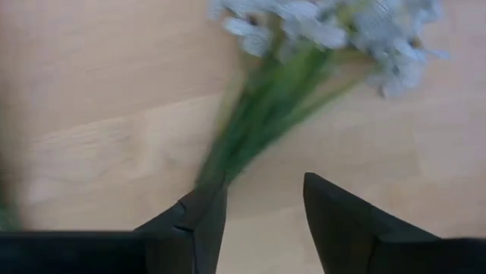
To line the hand up with the pale sprig at pixel (x=334, y=23), how far left or right, and how far up or down in cm? Use a full sentence.
=> Centering the claw on the pale sprig at pixel (x=334, y=23) means moving it 4.9 centimeters to the right and 7.0 centimeters up.
The pale sprig at pixel (x=334, y=23) — depth in cm? Use a full sentence.
=> From where the picture was taken, the pale sprig at pixel (x=334, y=23) is about 16.2 centimeters away.
